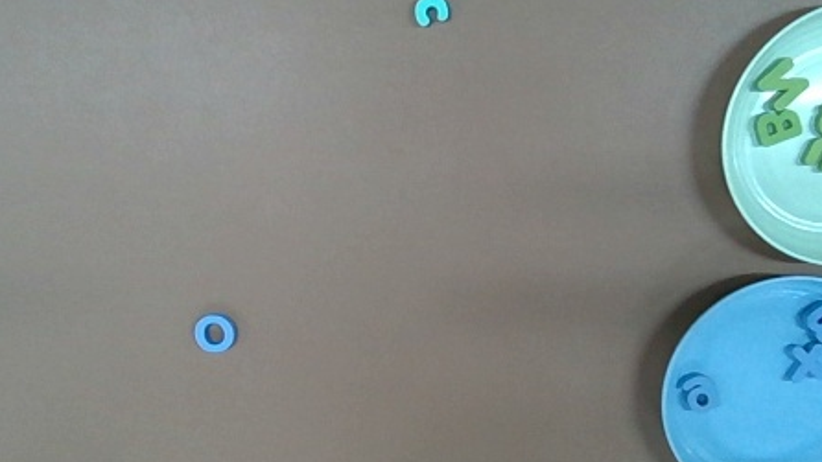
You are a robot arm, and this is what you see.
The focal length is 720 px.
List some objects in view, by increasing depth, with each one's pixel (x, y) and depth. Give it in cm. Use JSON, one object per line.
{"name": "green letter", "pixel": [784, 89], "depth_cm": 53.4}
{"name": "green letter", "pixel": [771, 127], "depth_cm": 53.9}

